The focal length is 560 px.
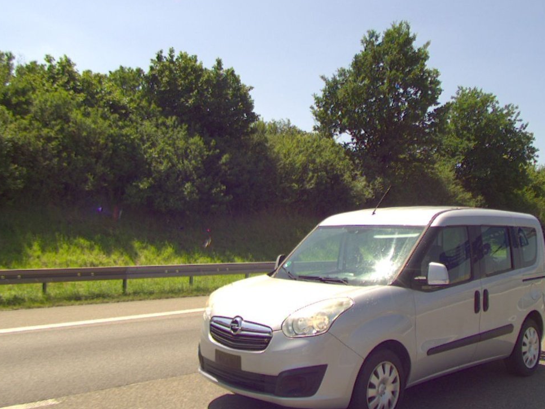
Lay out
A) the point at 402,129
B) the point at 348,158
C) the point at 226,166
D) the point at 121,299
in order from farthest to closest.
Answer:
the point at 402,129 → the point at 348,158 → the point at 226,166 → the point at 121,299

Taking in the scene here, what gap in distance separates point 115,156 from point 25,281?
9381mm

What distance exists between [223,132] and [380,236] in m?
19.0

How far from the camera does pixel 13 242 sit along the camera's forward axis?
16.1 m

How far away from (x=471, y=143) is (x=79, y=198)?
29.3 metres

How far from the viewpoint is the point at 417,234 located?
561cm

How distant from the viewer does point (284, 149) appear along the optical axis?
2703 centimetres

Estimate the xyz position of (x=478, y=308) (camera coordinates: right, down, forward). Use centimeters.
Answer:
(196, 96, 541)

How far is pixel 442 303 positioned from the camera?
16.4 ft

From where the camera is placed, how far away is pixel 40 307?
1110cm

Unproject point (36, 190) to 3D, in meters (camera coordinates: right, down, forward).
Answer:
(-7.98, -0.44, 18.71)

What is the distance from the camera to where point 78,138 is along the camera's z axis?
19.5 meters

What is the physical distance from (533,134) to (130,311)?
38.2 meters

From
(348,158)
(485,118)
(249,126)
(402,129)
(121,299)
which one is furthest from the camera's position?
(485,118)

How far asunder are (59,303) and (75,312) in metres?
1.39

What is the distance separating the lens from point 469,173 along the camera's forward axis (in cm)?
4066

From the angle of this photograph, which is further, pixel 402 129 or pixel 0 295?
pixel 402 129

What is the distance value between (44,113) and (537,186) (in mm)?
39850

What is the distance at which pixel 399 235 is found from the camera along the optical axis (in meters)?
5.83

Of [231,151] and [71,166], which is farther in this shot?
[231,151]

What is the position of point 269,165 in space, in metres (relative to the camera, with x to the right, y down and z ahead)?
(-0.16, -1.65, 25.21)

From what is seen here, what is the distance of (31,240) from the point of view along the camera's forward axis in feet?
54.0

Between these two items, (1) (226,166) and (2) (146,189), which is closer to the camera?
(2) (146,189)
